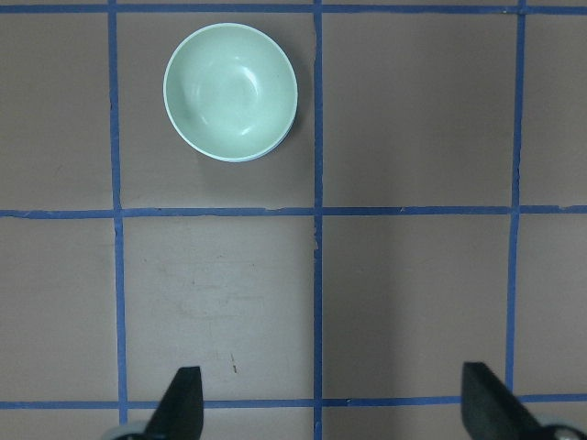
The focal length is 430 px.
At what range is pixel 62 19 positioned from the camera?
0.499 metres

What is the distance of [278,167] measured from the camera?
514 millimetres

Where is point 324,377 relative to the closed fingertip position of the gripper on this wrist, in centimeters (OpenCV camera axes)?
(2.3, 13.7, 37.1)

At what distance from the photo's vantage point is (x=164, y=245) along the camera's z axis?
518 mm

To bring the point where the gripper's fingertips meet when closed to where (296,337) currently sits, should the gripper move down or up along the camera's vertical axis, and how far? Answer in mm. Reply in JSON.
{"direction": "down", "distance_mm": 87}

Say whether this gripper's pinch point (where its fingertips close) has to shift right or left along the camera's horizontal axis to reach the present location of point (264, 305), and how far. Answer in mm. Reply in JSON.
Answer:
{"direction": "left", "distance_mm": 51}

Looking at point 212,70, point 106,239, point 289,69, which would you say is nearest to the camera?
point 289,69

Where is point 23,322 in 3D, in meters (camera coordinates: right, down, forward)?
(-0.334, 0.123, 0.520)

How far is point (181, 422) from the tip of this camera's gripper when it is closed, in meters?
0.061

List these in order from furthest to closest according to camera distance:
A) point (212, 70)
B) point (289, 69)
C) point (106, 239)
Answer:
point (106, 239) → point (212, 70) → point (289, 69)

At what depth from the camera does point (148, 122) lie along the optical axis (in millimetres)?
508

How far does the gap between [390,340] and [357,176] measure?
0.208m

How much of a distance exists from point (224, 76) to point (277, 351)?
33.6cm

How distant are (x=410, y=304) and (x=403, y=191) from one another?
0.141 meters

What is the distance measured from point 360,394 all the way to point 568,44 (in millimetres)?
498

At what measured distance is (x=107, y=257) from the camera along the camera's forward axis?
1.696 feet

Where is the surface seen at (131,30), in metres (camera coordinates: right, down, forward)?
(-0.194, -0.226, 0.501)

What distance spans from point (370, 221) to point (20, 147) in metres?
0.429

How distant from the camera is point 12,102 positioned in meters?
0.504

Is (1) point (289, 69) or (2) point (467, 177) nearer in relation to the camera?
(1) point (289, 69)

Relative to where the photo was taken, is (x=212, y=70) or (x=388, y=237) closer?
(x=212, y=70)

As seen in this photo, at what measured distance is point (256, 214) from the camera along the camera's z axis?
51.7 centimetres

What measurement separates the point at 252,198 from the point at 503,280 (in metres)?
0.327

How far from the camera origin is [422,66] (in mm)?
510

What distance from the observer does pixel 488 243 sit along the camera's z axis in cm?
52.5

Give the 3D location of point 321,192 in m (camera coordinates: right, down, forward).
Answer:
(0.031, -0.036, 0.517)

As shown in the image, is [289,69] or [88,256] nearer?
[289,69]
